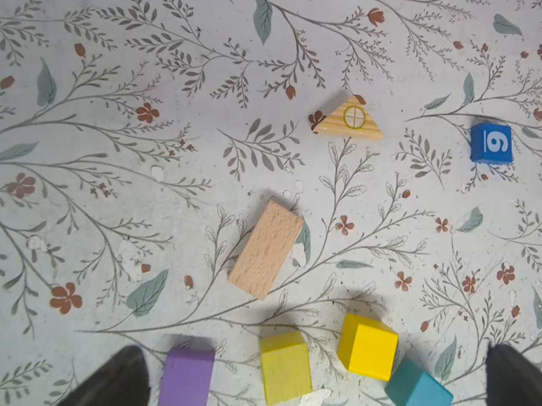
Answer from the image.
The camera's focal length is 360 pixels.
After rotating the frame by 180°, which direction from the triangle, right or left, would you look to find the purple cube @ <187, 374>?
Answer:
Right
Sweeping your eyes across this photo in one direction, from which side, right or left, should you start so that the yellow block @ <284, 365> is seen before the purple cube @ <187, 374>?
Answer:
Right
Is it accurate to tell a viewer of this photo that the tan block @ <265, 249> sits on the left side of the yellow cube @ <368, 353>?
Answer:
Yes
Hauling the tan block @ <265, 249> over to the triangle, which side of the tan block @ <265, 249> is the leading side, right or left?
Answer:
Right
Should the camera swing right or left to bring the teal cube @ <420, 396> toward the centre of the view?
Answer:
Right
